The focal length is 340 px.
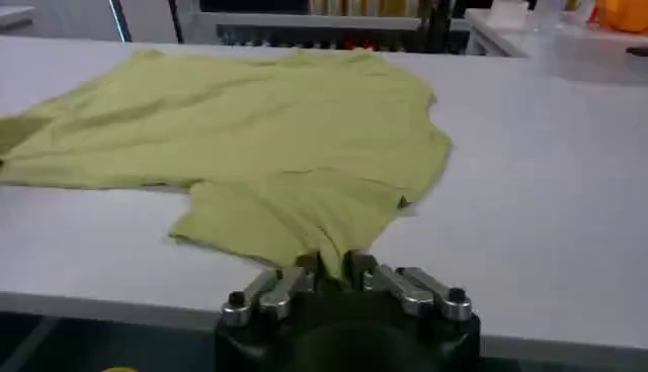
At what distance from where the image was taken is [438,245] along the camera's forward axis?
0.845ft

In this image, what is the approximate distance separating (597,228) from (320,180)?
0.237 metres

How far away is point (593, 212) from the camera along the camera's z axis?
0.290 metres

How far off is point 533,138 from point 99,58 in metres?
0.736

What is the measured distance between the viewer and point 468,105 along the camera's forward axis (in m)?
0.469

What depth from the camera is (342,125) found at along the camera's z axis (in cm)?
40.9

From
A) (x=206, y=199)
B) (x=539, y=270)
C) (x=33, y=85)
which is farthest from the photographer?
(x=33, y=85)

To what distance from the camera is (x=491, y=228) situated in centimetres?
27.3

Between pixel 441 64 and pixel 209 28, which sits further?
pixel 209 28

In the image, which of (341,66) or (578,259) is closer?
(578,259)

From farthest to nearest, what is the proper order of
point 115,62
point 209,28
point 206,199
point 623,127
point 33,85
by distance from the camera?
1. point 209,28
2. point 115,62
3. point 33,85
4. point 623,127
5. point 206,199

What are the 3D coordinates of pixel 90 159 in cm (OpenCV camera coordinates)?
(-24.5, -3.4, 34.3)

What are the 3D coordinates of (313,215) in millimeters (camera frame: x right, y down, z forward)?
(-12, 19, 274)

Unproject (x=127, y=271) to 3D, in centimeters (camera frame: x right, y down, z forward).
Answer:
(-14.1, 5.5, 23.4)

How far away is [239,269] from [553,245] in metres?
0.240

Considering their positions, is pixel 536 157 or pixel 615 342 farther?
pixel 536 157

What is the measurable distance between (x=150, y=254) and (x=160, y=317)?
0.051 meters

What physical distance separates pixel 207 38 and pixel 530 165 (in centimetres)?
163.2

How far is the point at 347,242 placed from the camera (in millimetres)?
254

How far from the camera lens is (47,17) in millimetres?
1899

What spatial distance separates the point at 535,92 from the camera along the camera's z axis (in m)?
0.516

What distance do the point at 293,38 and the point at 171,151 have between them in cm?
133.5

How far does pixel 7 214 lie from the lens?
0.911ft
